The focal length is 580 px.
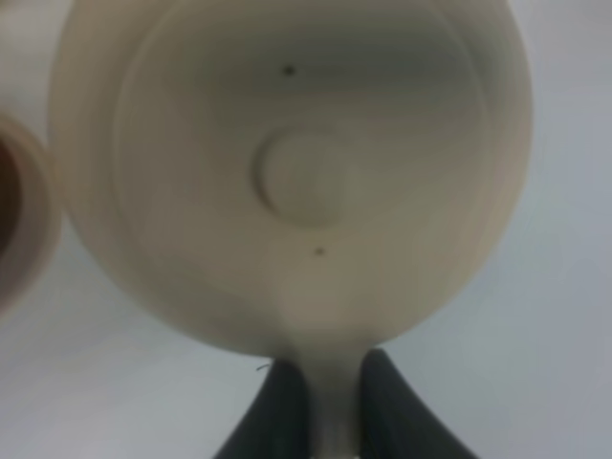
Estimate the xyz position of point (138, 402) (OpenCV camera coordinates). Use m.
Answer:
(-0.076, 0.076, 0.261)

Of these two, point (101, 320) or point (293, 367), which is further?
point (101, 320)

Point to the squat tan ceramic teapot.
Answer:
(297,171)

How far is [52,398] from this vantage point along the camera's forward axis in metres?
0.228

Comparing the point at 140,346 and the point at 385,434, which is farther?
the point at 140,346

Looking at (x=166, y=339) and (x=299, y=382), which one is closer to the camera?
(x=299, y=382)

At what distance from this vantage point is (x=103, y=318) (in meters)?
0.235

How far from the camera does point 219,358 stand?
294 millimetres

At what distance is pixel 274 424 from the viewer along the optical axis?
8.9 centimetres

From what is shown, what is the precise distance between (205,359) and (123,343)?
50 millimetres

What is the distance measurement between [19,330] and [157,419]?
0.090m

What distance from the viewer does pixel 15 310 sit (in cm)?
20.2

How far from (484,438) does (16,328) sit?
24.4 centimetres

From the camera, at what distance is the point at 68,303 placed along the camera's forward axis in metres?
0.219

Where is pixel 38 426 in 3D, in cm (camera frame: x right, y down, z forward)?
(-10.4, 7.6, 22.8)

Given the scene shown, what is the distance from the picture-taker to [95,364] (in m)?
0.240

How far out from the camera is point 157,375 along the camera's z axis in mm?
265
